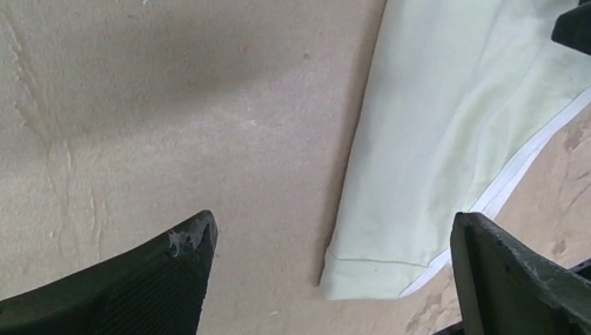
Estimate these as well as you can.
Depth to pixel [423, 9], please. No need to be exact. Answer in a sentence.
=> Seen from the camera, pixel [423, 9] lies at a depth of 22 centimetres.
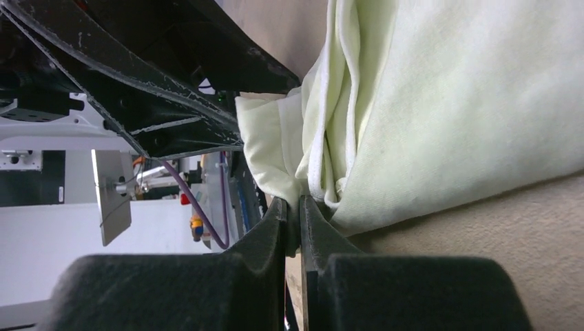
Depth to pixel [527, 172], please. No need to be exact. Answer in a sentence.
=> Seen from the camera, pixel [527, 172] lies at a depth of 7 centimetres.
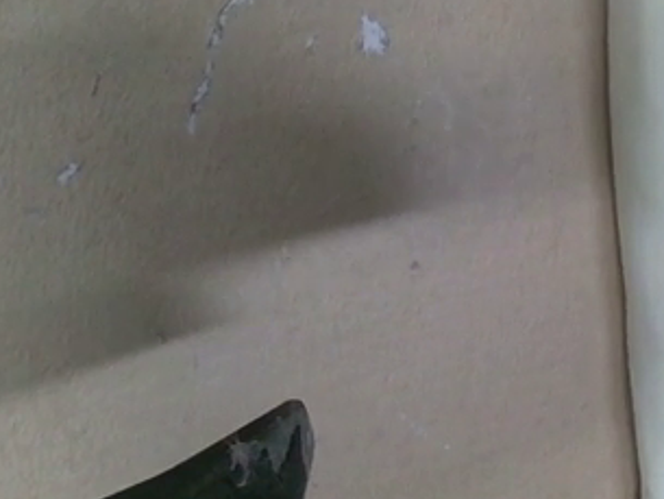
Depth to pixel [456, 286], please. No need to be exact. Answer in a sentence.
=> Seen from the camera, pixel [456, 286] lies at a depth of 19 centimetres.
